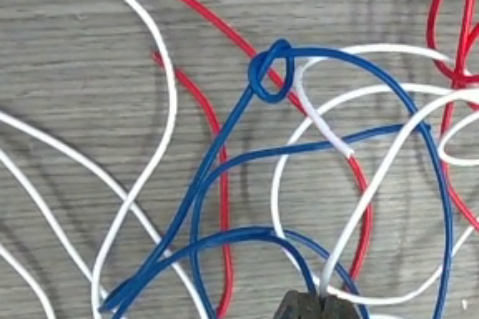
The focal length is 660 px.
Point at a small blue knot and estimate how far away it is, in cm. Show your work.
Pixel: (260, 65)
Edge pixels: (271, 47), (271, 102)
Apparent size = 102 − 47 = 55 px
Physical size ≈ 1.4 cm
Distance from the camera = focal length × physical size ÷ apparent size = 660 × 1.4 ÷ 55 = 16.8 cm
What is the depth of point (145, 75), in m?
0.164
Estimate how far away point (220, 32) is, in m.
0.166
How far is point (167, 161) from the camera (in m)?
0.172
